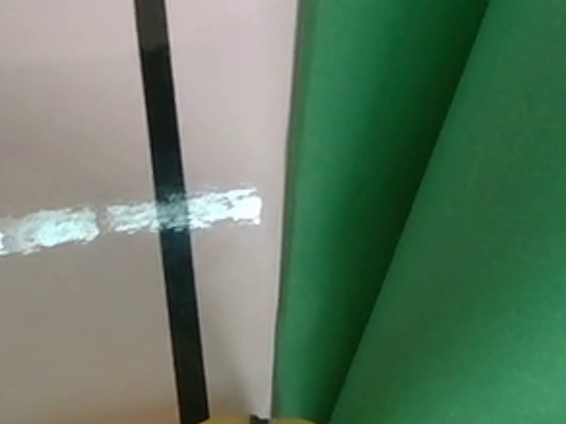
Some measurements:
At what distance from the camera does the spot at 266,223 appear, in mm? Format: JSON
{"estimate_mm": 97}
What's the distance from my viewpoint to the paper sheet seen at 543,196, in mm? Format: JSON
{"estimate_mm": 83}
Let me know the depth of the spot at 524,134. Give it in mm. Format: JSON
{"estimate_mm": 86}
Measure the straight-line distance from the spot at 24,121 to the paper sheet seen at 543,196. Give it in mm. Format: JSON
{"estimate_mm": 56}
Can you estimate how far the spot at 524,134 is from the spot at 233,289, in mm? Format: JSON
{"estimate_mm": 39}
